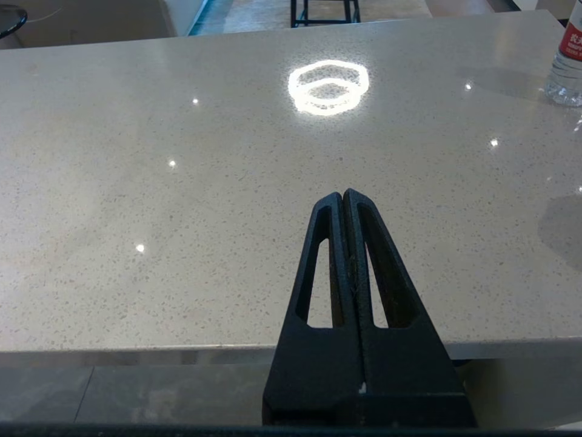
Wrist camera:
Prompt: Tell me the distance from the viewpoint to point [263, 318]. Tell me briefly.
Response: Relative to the camera, point [263, 318] sits at a depth of 325 millimetres.

Prompt: Tell me the distance from the viewpoint to point [155, 160]. Tell me briefly.
Response: Relative to the camera, point [155, 160] sits at a depth of 481 millimetres.

Prompt: Tell me the distance from the viewpoint to point [305, 47]. Tell me briefly.
Response: Relative to the camera, point [305, 47] sits at a depth of 636 millimetres.

Prompt: Tell me the distance from the viewpoint to point [191, 337]. Tell me briefly.
Response: Relative to the camera, point [191, 337] sits at a depth of 321 millimetres.

